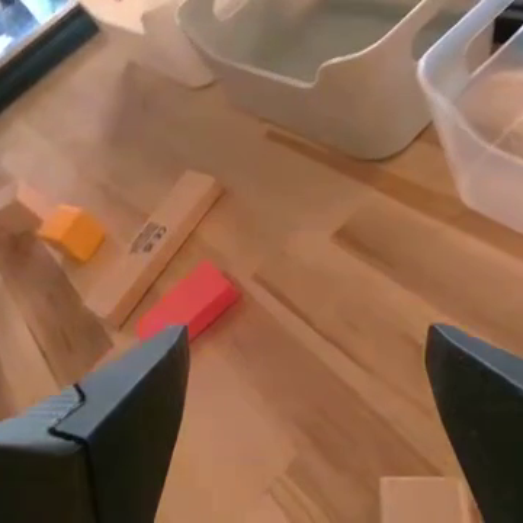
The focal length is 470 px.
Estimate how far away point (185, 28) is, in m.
0.350
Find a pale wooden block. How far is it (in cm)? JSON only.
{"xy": [115, 298], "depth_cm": 31.2}
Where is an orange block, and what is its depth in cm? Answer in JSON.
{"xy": [73, 231], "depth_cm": 34.5}
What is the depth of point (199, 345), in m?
0.279
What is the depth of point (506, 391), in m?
0.076
